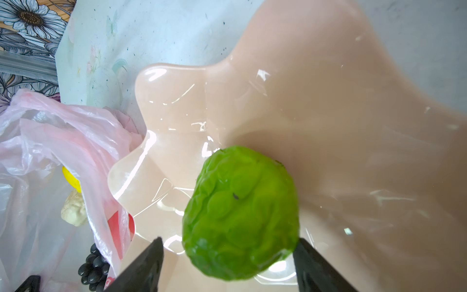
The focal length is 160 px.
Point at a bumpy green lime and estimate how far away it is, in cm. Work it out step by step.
Location: (244, 238)
Edges: (191, 197), (298, 238)
Size in pixels = sqrt((298 - 191)^2 + (238 - 197)^2) = 115 px
Actual size: about 6.1 cm
Distance from the camera = focal length * actual size / size in pixels = 160 * 6.1 / 115 = 8.5 cm
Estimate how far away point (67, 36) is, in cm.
40.6
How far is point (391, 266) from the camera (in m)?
0.096
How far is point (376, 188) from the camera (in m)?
0.096
